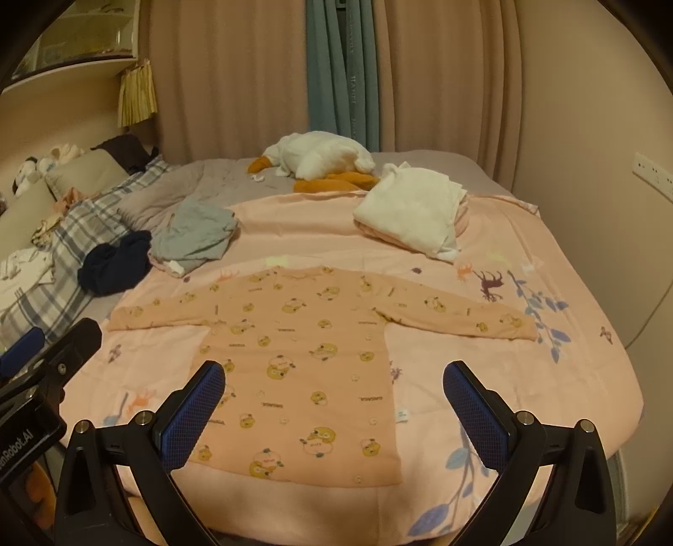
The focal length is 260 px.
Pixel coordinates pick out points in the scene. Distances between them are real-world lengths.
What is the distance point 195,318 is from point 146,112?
4.617ft

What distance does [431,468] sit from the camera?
0.881 feet

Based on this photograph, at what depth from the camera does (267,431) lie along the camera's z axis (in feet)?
1.062

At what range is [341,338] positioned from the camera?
456 mm

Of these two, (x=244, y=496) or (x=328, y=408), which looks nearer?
(x=244, y=496)

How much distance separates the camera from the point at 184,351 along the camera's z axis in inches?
17.43

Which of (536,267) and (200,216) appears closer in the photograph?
(536,267)

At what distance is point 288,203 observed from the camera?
759mm

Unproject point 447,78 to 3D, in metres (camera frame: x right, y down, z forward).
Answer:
(0.603, -1.131, 0.952)

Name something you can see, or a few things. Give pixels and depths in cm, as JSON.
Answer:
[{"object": "small peach long-sleeved shirt", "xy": [303, 357], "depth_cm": 42.5}, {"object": "dark navy garment", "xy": [114, 264], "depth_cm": 57.9}, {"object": "plush goose", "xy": [319, 161], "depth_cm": 83.3}, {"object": "crumpled grey garment", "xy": [193, 235], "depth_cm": 68.6}, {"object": "pink sheet", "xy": [546, 378], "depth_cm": 33.8}]

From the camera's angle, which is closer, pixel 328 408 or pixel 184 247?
pixel 328 408

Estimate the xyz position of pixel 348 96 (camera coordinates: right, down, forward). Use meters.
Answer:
(0.068, -1.004, 1.080)

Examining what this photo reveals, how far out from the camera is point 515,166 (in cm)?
122.3

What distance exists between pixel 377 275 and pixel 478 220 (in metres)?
0.386

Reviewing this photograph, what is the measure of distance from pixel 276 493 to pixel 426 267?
552mm

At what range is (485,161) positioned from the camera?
1.248m

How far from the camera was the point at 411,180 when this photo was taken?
25.09 inches

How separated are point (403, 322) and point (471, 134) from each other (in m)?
1.336
